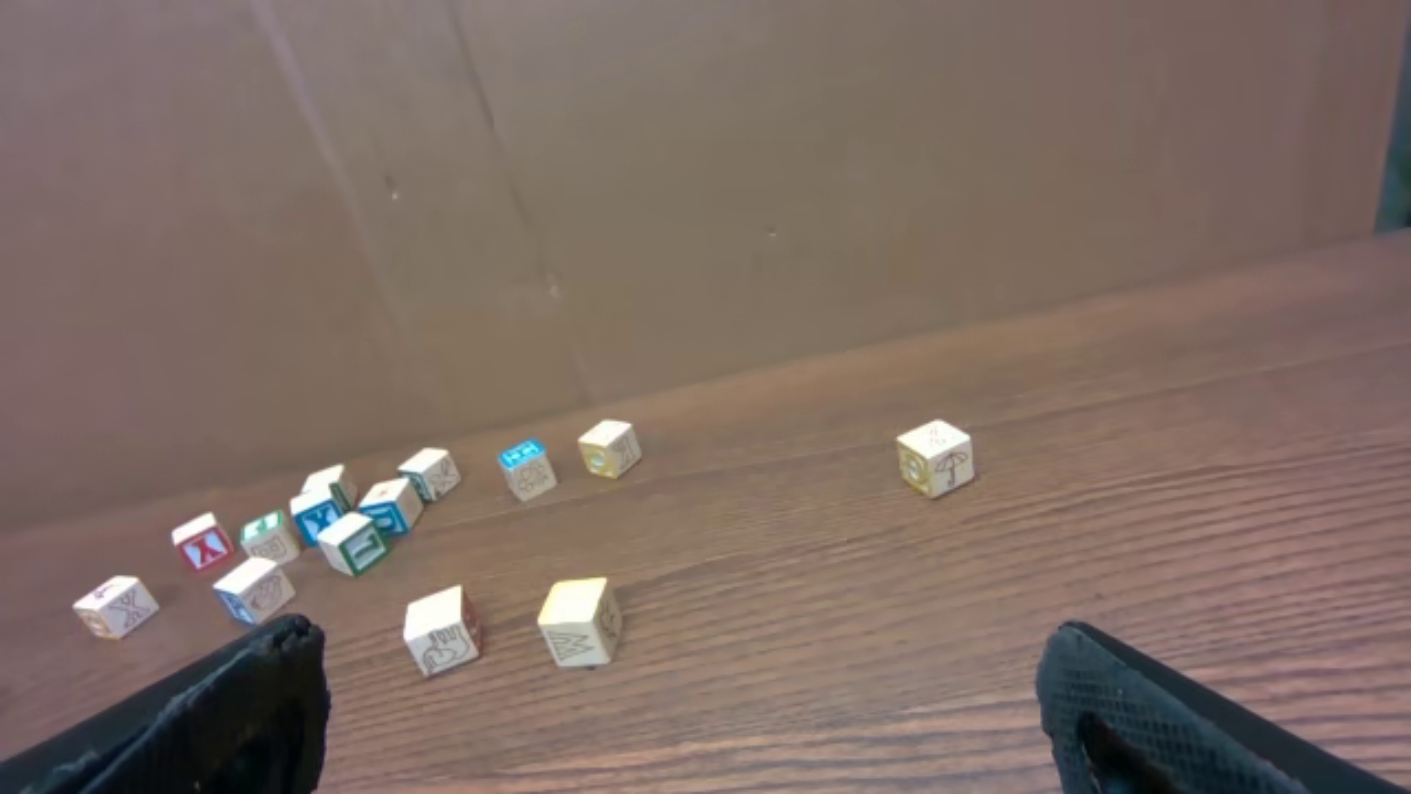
Prompt: From the camera's view, which way should the whitish cube @ (938, 455) be slid if it is meant to get closer to the pale wooden cube @ (115, 607) sideways: left or right?
Response: left

Prompt: To drag the whitish cube @ (938, 455) toward the middle of the image, which side of it do you hold, right or left?
Response: left

Prompt: If the picture loses rows of pixels from its bottom, does the pale wooden cube @ (115, 607) outlast the whitish cube @ (938, 455)?
Response: no

